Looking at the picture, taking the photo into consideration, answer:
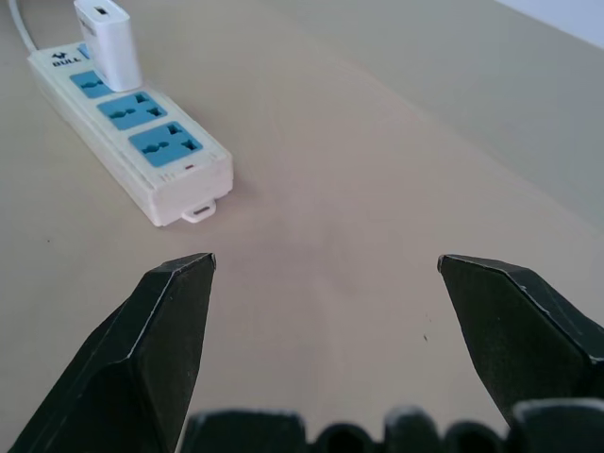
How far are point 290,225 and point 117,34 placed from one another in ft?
0.517

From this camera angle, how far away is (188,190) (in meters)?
0.216

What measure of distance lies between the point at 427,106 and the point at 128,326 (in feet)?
1.125

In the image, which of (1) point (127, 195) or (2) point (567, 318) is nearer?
(2) point (567, 318)

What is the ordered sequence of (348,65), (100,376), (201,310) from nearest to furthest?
(100,376), (201,310), (348,65)

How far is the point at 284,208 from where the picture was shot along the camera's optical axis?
24.4 centimetres

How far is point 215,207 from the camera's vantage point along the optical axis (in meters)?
0.236

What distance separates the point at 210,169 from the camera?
0.717 ft

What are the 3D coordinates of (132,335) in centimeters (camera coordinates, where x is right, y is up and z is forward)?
(-2.7, -1.8, 6.2)

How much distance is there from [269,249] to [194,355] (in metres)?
0.138

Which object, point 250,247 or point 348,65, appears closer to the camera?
point 250,247

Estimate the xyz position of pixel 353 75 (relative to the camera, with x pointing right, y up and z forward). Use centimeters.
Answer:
(5.5, 14.5, 36.0)

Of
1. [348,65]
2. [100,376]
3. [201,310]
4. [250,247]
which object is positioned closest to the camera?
[100,376]

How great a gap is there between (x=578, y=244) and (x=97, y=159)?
0.338 metres

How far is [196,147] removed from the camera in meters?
0.223

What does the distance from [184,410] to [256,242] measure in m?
0.151

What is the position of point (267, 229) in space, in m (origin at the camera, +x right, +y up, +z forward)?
(-0.018, -0.003, 0.231)

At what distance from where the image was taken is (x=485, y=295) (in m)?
0.082

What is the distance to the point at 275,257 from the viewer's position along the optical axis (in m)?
0.218

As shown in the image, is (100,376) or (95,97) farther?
(95,97)

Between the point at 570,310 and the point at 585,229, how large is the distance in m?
0.261

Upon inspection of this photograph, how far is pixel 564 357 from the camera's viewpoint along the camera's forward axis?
0.200ft

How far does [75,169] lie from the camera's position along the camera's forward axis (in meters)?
0.240
